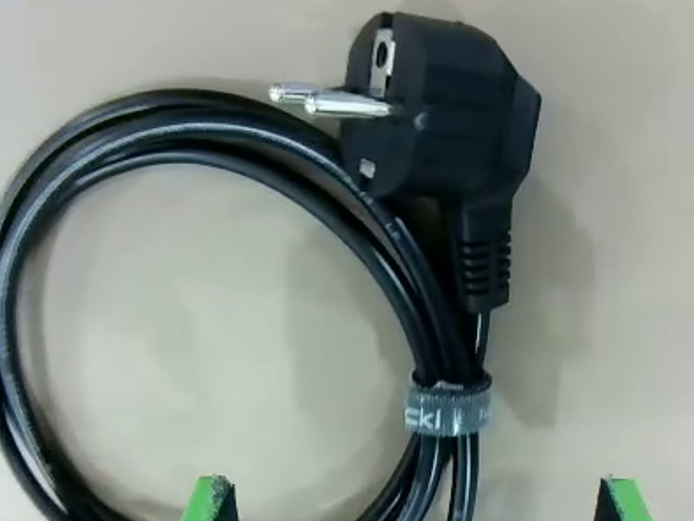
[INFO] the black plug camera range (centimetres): 11.2
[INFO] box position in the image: No box in view.
